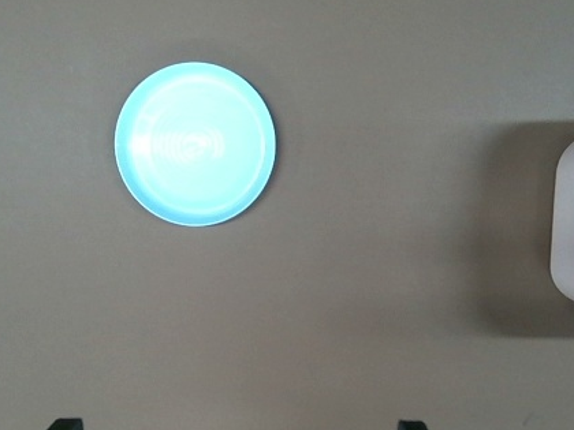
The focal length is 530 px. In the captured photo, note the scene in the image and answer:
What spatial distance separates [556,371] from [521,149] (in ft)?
0.909

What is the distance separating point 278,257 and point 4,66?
394 mm

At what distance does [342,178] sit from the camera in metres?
0.631

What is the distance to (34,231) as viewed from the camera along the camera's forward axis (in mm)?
637

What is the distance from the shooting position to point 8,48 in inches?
24.51

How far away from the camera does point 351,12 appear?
619mm

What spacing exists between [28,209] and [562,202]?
0.621 m

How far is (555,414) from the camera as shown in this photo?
2.134 feet

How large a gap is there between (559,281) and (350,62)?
0.348 metres

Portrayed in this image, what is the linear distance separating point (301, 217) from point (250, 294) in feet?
0.366

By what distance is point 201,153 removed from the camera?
0.623 m

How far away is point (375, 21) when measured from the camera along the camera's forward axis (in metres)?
0.619

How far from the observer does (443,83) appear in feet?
2.046

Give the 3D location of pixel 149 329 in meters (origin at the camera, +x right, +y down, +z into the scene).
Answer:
(-0.170, 0.143, 0.645)

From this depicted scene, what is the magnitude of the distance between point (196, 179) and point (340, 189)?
17.1 centimetres

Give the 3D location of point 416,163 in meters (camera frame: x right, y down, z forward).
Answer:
(0.151, -0.060, 0.630)

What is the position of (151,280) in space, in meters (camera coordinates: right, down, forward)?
(-0.167, 0.081, 0.640)

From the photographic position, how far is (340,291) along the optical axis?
640 mm
